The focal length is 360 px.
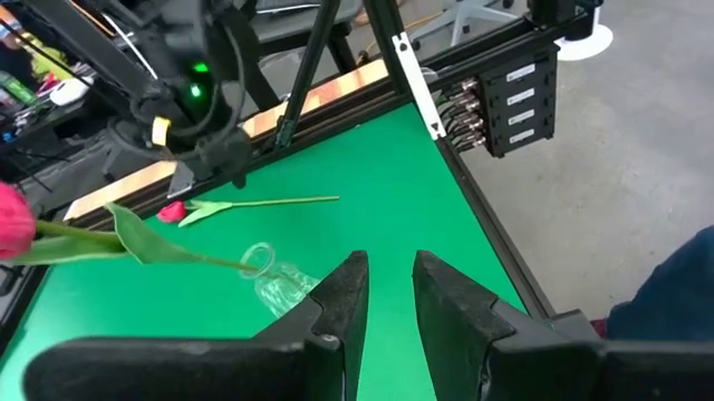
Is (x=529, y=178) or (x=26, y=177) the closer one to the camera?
(x=529, y=178)

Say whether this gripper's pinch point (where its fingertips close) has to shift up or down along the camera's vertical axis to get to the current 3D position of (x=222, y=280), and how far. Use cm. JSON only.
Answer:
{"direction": "down", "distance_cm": 8.2}

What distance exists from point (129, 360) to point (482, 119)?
64.7cm

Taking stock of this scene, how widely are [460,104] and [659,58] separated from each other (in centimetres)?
143.4

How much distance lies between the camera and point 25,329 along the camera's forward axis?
571 mm

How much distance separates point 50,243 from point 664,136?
5.350 ft

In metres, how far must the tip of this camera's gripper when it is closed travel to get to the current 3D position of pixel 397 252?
0.300

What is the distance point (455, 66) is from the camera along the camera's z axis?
556 mm

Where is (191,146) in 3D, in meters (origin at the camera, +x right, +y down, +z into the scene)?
(-0.184, -0.062, 0.391)

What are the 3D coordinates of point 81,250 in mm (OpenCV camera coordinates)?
(-131, 22, 169)

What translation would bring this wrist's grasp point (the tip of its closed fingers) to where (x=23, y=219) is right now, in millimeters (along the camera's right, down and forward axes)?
(-140, -13, 28)

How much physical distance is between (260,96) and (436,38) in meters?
1.571

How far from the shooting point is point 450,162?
1.519 feet

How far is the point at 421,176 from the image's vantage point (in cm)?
46.6

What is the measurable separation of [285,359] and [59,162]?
4.321m

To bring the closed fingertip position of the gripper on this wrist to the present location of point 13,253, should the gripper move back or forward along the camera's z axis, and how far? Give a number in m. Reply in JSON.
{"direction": "forward", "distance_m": 0.029}

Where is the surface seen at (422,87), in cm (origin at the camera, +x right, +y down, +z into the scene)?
(8.6, -16.3, 50.5)

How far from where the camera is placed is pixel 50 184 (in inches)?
127.43

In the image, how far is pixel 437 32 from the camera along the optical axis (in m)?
2.231

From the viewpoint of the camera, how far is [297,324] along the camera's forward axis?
6.2 centimetres

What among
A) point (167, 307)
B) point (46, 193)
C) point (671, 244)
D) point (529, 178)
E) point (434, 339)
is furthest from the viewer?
point (46, 193)

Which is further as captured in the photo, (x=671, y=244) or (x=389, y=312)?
(x=671, y=244)

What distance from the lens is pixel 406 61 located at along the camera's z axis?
19.81 inches

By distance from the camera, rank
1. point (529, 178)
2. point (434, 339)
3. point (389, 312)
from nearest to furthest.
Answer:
point (434, 339), point (389, 312), point (529, 178)

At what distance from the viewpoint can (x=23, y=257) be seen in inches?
5.71

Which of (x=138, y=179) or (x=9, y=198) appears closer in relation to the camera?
(x=9, y=198)

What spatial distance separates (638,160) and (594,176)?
0.487ft
